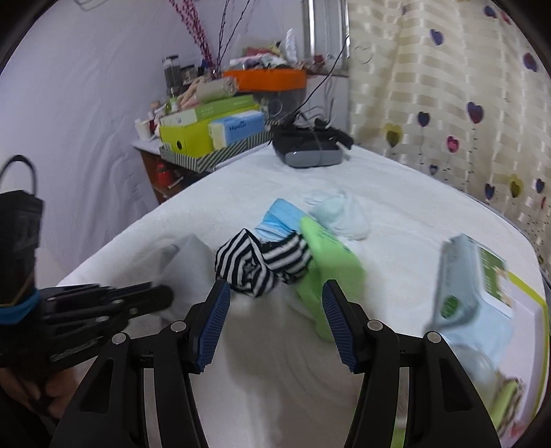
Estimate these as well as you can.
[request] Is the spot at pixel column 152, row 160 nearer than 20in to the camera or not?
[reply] No.
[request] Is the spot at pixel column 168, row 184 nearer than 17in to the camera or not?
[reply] No.
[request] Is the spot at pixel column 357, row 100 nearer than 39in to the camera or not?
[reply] Yes.
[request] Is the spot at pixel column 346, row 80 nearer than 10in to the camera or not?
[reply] No.
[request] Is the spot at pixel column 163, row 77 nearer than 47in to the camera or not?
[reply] Yes.
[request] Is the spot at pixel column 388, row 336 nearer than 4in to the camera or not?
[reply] Yes.
